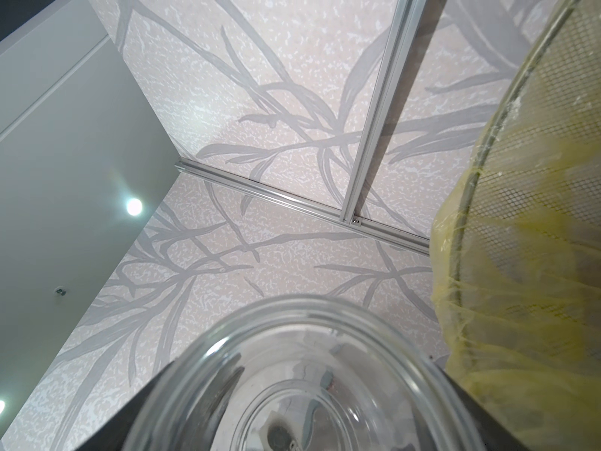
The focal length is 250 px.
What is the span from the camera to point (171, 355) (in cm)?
59.5

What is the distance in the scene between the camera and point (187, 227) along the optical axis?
0.735m

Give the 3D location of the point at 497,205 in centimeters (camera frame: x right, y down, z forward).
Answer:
(17.0, -1.6, 22.1)

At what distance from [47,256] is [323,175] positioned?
1.549 metres

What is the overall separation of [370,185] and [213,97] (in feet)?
1.296

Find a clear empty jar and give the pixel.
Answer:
[297,371]

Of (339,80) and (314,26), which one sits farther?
(339,80)

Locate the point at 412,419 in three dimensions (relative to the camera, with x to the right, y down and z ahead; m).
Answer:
(0.028, 0.045, 0.063)

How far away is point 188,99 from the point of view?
1.917 ft

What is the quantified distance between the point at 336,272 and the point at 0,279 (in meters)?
1.529

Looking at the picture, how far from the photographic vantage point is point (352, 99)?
1.434 feet

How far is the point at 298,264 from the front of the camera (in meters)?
0.687

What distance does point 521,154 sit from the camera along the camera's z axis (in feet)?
0.700

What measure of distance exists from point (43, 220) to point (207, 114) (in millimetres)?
1293

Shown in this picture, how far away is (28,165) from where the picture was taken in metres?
1.200

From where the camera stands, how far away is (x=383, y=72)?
1.121ft

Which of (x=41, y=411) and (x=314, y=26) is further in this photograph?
(x=41, y=411)

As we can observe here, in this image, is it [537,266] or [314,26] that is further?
[314,26]
